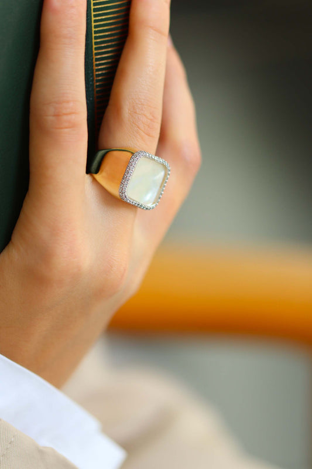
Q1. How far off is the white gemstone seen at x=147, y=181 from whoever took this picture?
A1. 24.0 cm

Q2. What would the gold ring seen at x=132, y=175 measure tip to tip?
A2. 2.2 cm

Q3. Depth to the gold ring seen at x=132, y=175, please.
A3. 23.2 cm

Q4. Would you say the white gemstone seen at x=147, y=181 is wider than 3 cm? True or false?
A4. false

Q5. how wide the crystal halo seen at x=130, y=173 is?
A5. 1.6 cm

